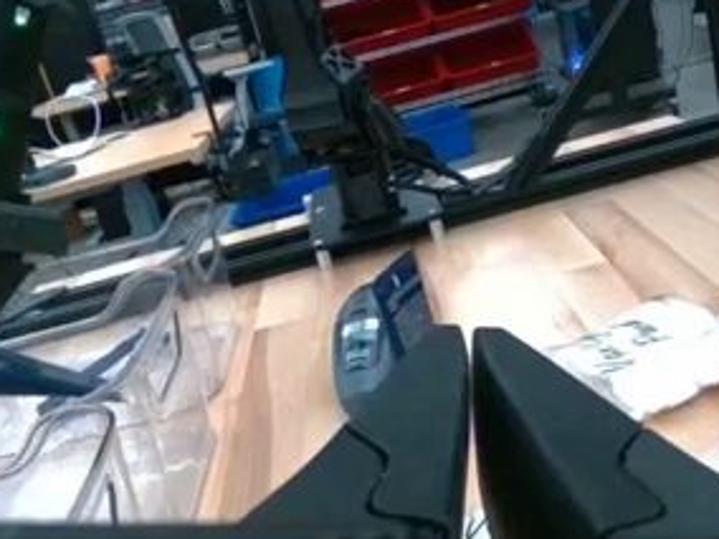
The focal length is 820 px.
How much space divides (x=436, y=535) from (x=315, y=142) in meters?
0.687

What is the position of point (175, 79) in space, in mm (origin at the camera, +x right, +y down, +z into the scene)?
(-606, -632, 2719)

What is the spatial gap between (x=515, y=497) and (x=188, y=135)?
217.9cm

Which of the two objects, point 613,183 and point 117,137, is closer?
point 613,183

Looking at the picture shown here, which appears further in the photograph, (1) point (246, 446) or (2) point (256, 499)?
(1) point (246, 446)

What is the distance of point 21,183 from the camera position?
1.430 feet

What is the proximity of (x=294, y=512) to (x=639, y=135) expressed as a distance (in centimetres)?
80.4

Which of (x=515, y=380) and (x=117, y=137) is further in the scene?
(x=117, y=137)

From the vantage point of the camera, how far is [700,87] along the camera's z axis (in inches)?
31.88

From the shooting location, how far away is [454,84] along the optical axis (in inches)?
132.79

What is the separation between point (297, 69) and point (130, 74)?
7.043ft

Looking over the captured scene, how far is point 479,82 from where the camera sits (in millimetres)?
3411

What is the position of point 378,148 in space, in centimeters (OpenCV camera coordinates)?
(1.8, -11.0, 73.4)

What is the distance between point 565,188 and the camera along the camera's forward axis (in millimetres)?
761

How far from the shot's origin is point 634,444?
71mm

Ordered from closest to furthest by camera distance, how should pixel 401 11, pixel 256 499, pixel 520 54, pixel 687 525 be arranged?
1. pixel 687 525
2. pixel 256 499
3. pixel 401 11
4. pixel 520 54

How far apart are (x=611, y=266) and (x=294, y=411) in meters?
0.250

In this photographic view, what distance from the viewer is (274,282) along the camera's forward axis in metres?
0.758

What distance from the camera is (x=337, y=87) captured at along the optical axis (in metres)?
0.693

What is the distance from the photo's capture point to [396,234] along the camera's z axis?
75.5 cm

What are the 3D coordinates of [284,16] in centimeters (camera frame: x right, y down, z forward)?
(-6.1, -21.0, 67.4)

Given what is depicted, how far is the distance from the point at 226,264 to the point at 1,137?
0.372 meters

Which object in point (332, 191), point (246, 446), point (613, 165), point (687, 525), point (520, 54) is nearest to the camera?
point (687, 525)
